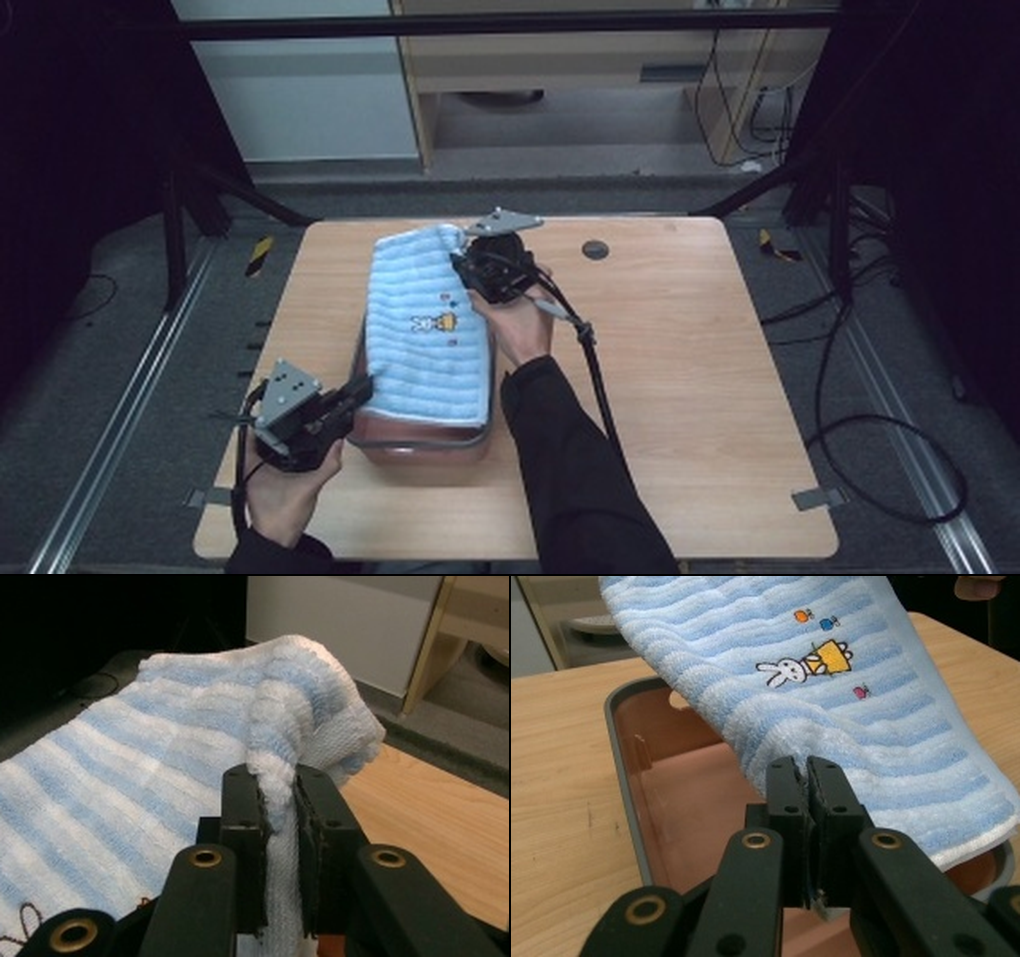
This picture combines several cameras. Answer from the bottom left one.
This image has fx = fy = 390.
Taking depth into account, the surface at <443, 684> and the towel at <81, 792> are 168.0 cm apart.
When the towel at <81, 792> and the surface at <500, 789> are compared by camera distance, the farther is the surface at <500, 789>.
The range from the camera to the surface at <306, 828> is 8.4 cm.
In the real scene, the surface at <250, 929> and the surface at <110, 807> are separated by 8.0 cm, point to point.
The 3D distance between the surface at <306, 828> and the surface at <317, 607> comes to 144.4 cm.
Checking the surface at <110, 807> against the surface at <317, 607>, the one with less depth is the surface at <110, 807>.
